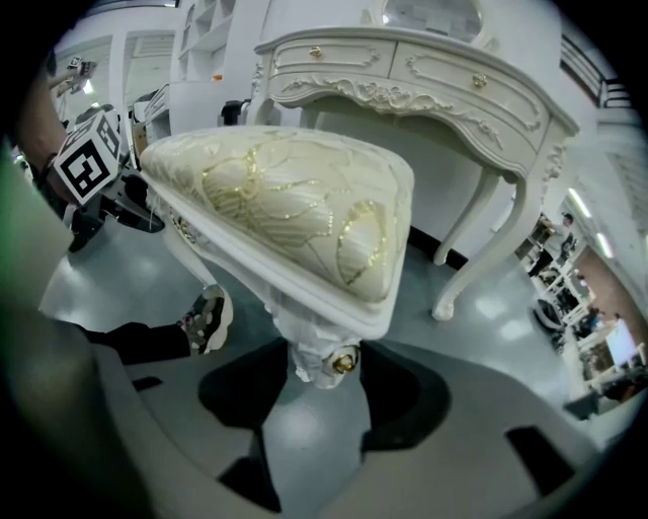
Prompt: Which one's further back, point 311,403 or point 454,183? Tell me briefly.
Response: Probably point 454,183.

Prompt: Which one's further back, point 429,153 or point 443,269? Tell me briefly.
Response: Probably point 443,269.

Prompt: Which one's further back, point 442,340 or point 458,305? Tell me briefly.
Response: Probably point 458,305.

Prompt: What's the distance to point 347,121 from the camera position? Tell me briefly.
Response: 60.8 cm, roughly.

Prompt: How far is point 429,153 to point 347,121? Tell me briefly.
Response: They're about 43.0 cm apart.

